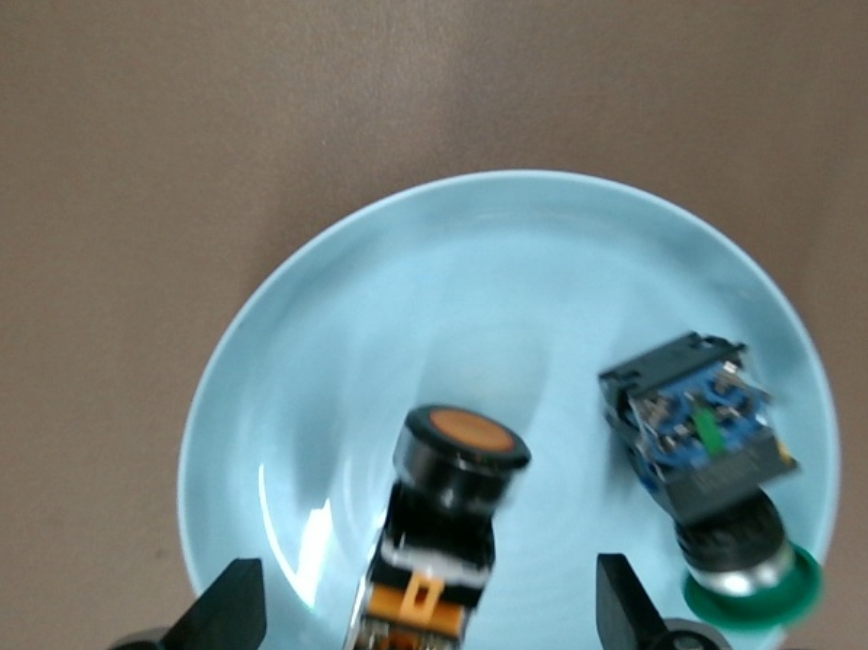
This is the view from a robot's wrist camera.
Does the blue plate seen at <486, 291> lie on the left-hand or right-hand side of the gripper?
Looks like right.
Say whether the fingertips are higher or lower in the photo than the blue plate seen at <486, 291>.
The fingertips are lower in the photo.
